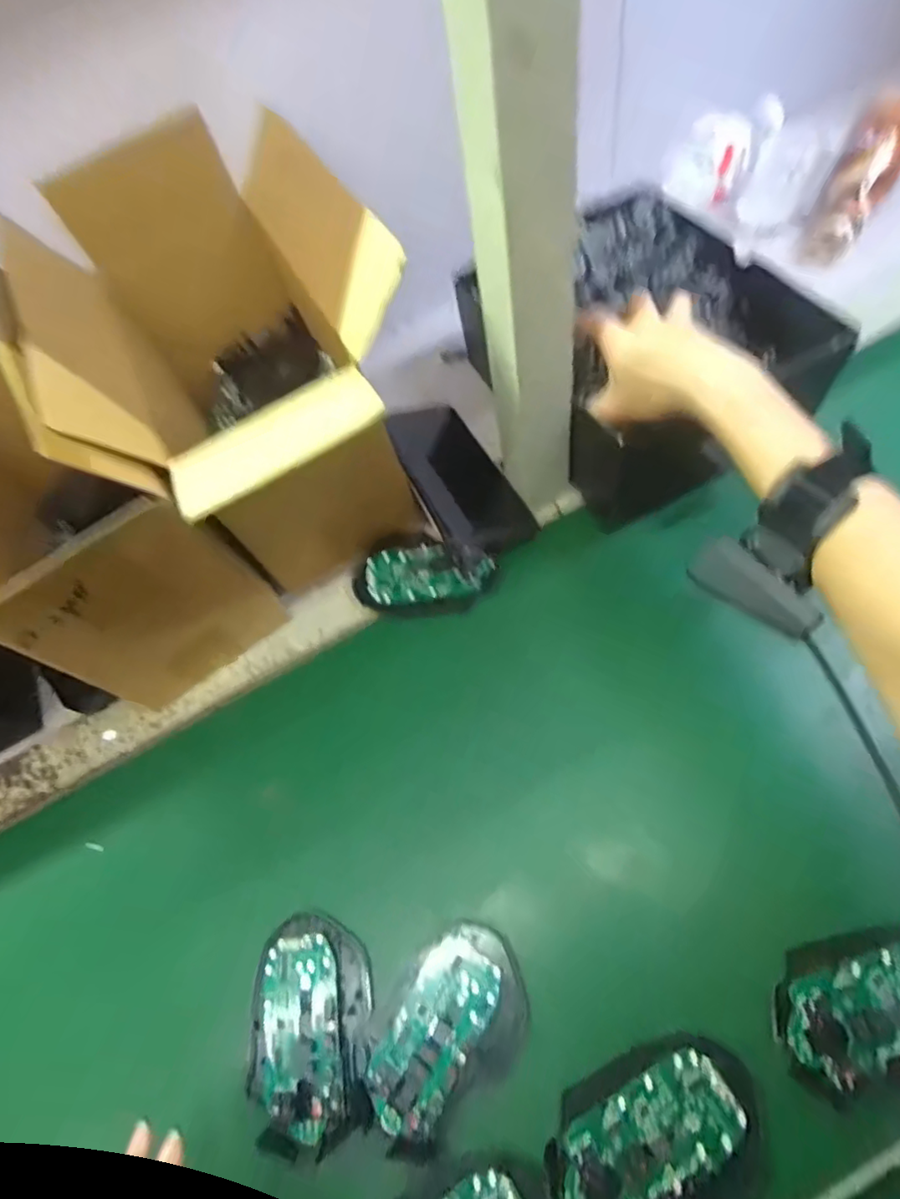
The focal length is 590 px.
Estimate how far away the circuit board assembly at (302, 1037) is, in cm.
35.4
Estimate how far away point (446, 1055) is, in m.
0.325
